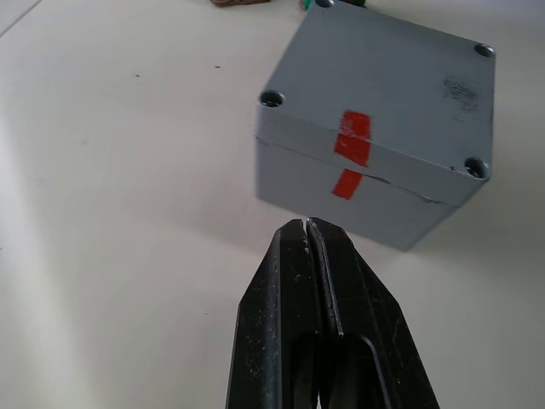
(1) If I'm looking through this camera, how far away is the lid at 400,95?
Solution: Around 121 mm
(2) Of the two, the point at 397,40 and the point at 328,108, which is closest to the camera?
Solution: The point at 328,108
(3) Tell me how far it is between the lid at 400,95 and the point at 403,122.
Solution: Around 14 mm
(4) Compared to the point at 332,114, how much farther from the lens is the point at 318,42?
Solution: Around 20 mm
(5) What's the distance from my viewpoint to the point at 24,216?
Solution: Around 146 mm
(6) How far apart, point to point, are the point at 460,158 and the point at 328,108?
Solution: Around 46 mm
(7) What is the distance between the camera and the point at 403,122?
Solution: Around 113 mm
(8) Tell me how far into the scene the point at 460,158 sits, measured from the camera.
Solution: Around 107 mm
